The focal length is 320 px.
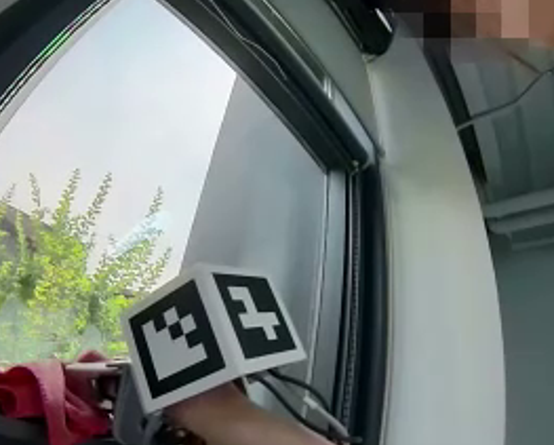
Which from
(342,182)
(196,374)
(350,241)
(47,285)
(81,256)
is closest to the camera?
(196,374)

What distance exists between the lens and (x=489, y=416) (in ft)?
1.447

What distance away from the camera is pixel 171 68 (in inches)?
22.91

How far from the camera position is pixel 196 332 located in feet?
0.488

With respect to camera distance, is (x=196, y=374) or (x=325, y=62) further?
(x=325, y=62)

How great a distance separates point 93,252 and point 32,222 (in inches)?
3.21

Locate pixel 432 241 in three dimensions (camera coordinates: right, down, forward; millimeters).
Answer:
(349, 28, 718)

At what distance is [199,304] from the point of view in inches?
6.11

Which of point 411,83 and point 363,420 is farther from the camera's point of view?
point 411,83

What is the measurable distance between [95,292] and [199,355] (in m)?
0.258

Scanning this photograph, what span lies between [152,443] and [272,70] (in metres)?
0.721

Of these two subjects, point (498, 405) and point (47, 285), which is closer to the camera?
point (47, 285)

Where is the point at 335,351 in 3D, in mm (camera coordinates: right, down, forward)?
(125, 248, 604)

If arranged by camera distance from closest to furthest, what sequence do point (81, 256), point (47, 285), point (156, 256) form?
point (47, 285)
point (81, 256)
point (156, 256)

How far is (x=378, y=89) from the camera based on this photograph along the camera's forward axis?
3.856ft

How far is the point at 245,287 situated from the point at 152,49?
0.556m

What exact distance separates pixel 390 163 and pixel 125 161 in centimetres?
73.1

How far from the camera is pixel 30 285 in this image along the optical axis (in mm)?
269

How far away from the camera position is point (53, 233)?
0.313m

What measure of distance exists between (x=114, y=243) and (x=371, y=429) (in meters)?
0.548

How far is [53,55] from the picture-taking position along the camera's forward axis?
1.065 ft

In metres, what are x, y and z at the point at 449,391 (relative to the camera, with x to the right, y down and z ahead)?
(0.329, 0.278, 0.506)

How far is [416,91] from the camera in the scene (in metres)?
1.044
